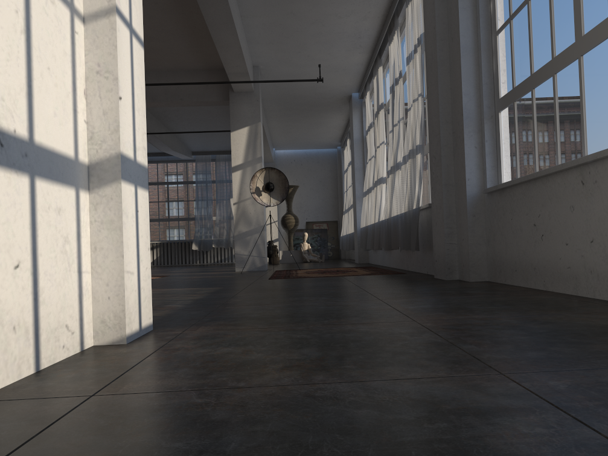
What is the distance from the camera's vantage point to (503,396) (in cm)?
123

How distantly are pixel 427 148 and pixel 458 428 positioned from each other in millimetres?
6206

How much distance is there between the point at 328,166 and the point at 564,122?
51.9ft

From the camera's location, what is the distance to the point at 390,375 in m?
1.49

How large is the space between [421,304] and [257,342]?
57.3 inches

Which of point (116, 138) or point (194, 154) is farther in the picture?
point (194, 154)

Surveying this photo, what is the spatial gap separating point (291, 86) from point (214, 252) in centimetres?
863

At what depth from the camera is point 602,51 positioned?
3.22 metres

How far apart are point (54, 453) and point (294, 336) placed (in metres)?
1.31

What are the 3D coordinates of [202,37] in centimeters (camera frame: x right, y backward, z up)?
(-168, -906, 317)

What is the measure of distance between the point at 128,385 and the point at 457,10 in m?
4.85

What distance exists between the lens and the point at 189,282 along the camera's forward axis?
689 centimetres

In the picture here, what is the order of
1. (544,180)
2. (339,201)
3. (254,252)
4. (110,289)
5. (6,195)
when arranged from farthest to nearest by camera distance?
(339,201)
(254,252)
(544,180)
(110,289)
(6,195)

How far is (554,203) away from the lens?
3638mm

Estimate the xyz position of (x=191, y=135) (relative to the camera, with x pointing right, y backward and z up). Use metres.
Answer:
(-3.42, -16.46, 2.80)

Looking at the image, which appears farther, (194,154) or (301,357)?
(194,154)

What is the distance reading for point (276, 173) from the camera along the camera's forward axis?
9975 mm

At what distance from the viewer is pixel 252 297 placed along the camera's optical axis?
428 cm

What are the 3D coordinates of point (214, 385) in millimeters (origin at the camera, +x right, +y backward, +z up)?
(-246, -1469, -432)

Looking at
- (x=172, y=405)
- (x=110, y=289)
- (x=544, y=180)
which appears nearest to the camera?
(x=172, y=405)

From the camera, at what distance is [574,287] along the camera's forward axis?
11.1 ft

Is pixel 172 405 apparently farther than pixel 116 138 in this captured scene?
No

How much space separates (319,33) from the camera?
29.6ft
